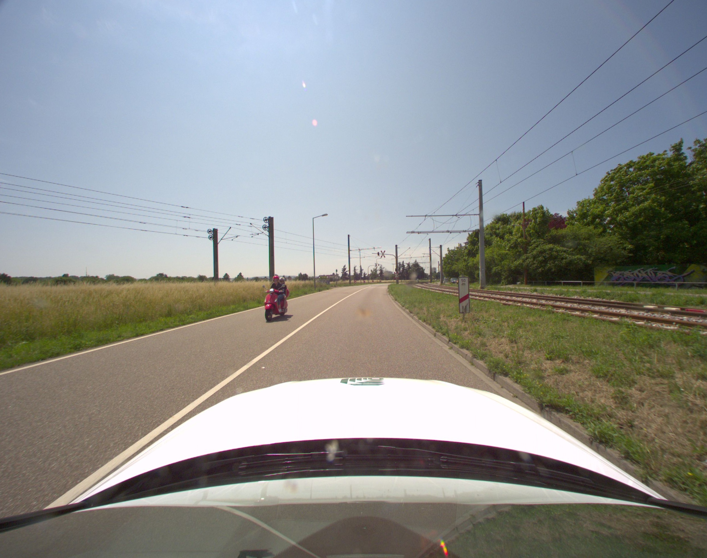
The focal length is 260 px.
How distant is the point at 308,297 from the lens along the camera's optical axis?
66.6ft

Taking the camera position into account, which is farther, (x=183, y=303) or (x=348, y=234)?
(x=348, y=234)

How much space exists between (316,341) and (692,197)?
1540 inches

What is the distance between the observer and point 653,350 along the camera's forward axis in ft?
10.3

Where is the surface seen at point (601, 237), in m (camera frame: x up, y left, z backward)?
(4.22, -26.12, -28.48)

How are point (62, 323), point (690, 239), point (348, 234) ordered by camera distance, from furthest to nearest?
point (348, 234) → point (690, 239) → point (62, 323)

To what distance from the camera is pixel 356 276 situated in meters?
58.5

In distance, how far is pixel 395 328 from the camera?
26.0 ft

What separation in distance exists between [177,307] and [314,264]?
63.1ft

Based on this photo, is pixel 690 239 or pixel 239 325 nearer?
pixel 239 325

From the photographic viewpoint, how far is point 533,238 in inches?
1245

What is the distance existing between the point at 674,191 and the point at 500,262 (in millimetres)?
18015

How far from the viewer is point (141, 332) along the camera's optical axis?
7.46 m

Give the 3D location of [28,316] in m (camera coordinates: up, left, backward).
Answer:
(-0.98, 8.41, -6.74)

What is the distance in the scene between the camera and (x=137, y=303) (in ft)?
36.1

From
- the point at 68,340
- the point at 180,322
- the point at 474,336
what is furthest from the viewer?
the point at 180,322

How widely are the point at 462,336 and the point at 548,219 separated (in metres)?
33.1

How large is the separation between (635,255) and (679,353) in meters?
37.7

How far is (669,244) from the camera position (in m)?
26.5

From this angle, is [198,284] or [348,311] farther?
[198,284]

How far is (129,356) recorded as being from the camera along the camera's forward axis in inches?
213

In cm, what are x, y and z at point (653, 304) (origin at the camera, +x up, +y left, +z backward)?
(-94, -1041, -935)

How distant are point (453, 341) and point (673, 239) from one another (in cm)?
3660
